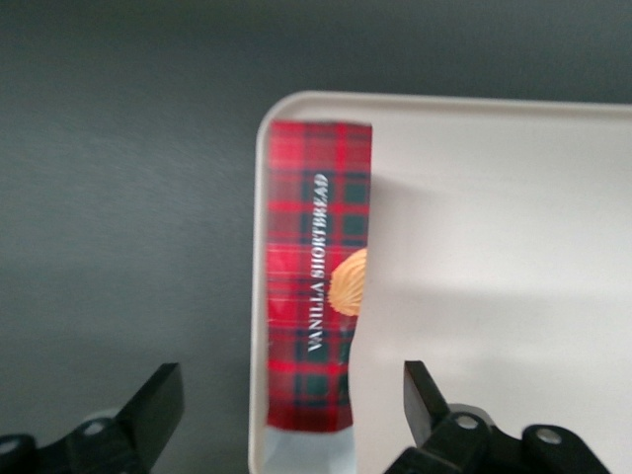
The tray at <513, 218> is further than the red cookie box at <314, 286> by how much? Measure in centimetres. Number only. 11.9
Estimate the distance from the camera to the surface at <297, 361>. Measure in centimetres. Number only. 13.6
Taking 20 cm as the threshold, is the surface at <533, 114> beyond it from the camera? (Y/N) Y.
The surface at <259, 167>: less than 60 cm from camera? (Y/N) Y.
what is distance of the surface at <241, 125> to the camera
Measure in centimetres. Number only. 24.6
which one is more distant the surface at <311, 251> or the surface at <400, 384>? surface at <400, 384>
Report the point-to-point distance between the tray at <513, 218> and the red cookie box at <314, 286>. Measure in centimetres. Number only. 17.9
